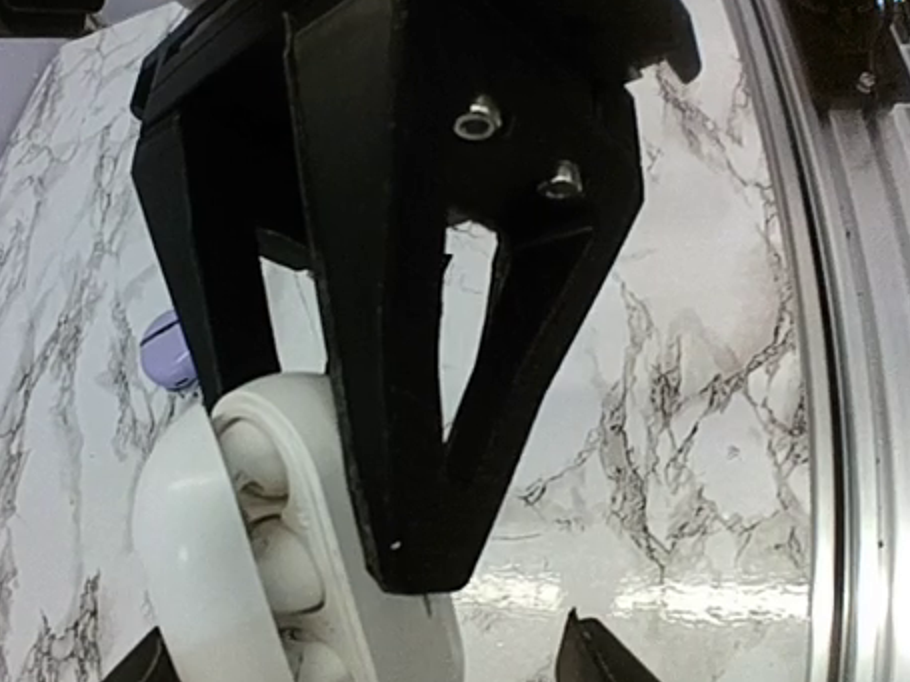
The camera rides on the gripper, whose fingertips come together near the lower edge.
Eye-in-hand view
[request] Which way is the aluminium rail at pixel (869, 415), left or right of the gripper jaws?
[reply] right
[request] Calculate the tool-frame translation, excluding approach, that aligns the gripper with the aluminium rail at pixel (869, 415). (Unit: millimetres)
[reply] right by 225, down by 60
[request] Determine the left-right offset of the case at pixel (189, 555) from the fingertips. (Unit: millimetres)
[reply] left by 23
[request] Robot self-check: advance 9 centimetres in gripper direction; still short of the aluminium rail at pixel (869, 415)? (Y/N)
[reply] Y
